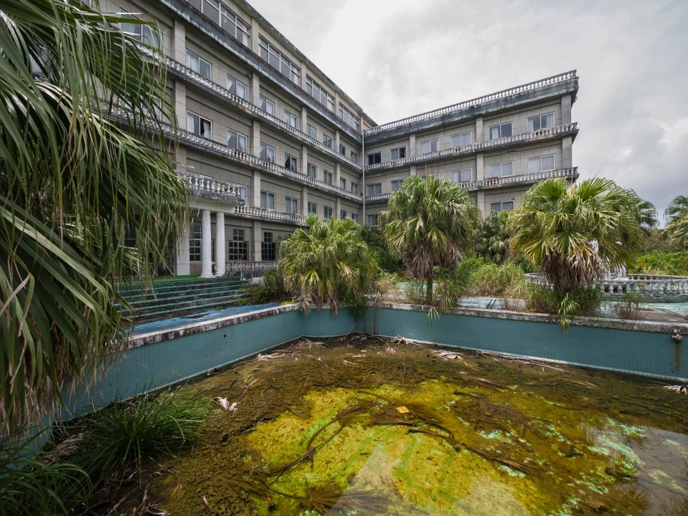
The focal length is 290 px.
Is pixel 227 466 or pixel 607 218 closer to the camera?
pixel 227 466

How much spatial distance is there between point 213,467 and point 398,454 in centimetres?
208

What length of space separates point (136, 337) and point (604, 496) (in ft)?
20.4

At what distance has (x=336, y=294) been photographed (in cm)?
806

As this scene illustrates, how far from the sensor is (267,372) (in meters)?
5.82

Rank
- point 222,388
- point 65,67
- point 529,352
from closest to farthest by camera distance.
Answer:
point 65,67
point 222,388
point 529,352

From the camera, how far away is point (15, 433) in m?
1.72

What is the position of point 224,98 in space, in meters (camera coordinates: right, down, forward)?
(-6.18, -8.28, 14.97)

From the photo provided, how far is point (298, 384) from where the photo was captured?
17.3 feet

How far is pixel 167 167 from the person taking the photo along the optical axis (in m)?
2.37

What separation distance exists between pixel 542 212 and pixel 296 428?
21.4 feet

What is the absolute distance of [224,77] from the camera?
15.9 metres

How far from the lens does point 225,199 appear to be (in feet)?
41.8

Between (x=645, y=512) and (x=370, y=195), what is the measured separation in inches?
1010

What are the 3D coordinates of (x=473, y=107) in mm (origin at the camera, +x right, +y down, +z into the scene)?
(9664, -11186, 21469)

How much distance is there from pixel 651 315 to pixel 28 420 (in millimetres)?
10268

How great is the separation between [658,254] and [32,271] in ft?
71.4

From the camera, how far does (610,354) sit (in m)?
5.80

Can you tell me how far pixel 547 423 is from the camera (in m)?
3.98

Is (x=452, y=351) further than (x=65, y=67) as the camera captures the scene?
Yes

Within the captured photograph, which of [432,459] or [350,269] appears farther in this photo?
[350,269]

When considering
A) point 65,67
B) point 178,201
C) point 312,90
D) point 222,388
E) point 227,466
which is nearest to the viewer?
point 65,67

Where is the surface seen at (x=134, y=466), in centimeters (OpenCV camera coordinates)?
(-223, 222, 307)
